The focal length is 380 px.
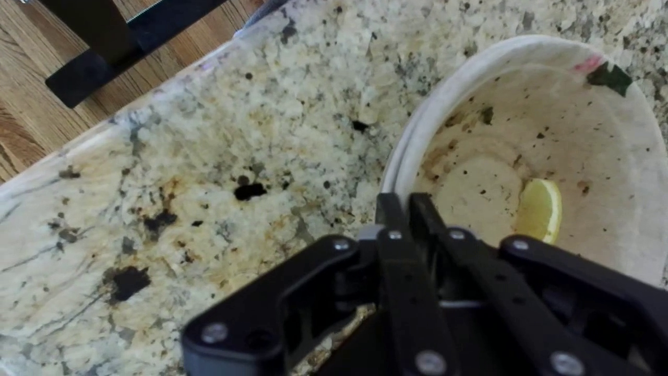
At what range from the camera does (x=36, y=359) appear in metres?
0.197

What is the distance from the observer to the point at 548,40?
0.616ft

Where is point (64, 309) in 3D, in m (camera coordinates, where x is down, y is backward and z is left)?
(0.062, -0.198, 0.140)

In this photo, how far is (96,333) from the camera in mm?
204

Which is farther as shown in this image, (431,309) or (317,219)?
(317,219)

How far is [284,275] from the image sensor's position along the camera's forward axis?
104 millimetres

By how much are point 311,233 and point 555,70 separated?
16.2cm

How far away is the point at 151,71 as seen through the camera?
3.433 feet

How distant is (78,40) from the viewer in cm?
98.3

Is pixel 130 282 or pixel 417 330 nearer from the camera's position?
pixel 417 330

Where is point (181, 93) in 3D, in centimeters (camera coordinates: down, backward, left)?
(-5.1, -20.6, 8.3)

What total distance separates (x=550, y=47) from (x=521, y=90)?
28 millimetres

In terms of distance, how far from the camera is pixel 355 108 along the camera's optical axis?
0.768 ft

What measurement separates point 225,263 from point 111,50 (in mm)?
810

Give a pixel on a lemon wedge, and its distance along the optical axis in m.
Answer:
(539, 209), 0.237 m

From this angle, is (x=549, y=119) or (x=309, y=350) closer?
(x=309, y=350)

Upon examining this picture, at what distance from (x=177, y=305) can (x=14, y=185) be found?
0.100m

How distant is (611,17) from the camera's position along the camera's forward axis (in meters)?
0.292
